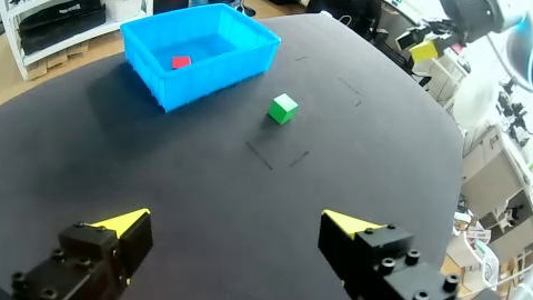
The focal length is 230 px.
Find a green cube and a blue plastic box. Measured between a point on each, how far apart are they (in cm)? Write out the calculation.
Green cube: at (282, 109), depth ≈ 33.5 cm
Blue plastic box: at (220, 45), depth ≈ 45.4 cm
Gap across the image ≈ 17.3 cm
Depth gap = 45.4 - 33.5 = 11.9 cm
Distance = √(gap across the image² + depth gap²) = √(17.3² + 11.9²) = 21.0 cm
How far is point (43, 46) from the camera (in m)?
1.179
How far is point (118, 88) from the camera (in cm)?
33.6
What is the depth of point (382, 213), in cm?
27.7
